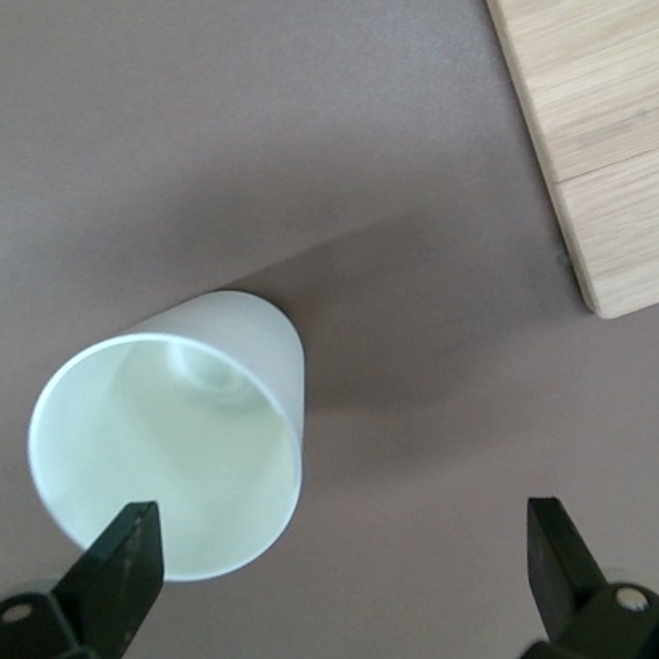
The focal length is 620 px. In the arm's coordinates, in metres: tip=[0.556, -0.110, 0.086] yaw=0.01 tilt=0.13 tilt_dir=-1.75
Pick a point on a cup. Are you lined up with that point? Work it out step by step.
Cup: pixel (176, 412)
Where the gripper would land: (360, 374)
Offset right in the image ≈ -0.071 m
Offset up in the image ≈ -0.008 m
Image right, in the arm's axes = (cos(yaw), sin(yaw)) = (cos(0.01), sin(0.01)) = (1.000, 0.010)
Image up, in the arm's axes = (-sin(yaw), cos(yaw)) = (-0.010, 1.000)
Move = offset right × image right + offset up × image up = -0.071 × (1.000, 0.010) + (-0.008) × (-0.010, 1.000) = (-0.071, -0.009) m
Target = tip + move = (0.556, -0.110) + (-0.071, -0.009) = (0.485, -0.119) m
Length of the move = √((-0.071)² + (-0.009)²) = 0.072 m
Lined up (within 0.02 m)? 0.072 ≥ 0.02, so no
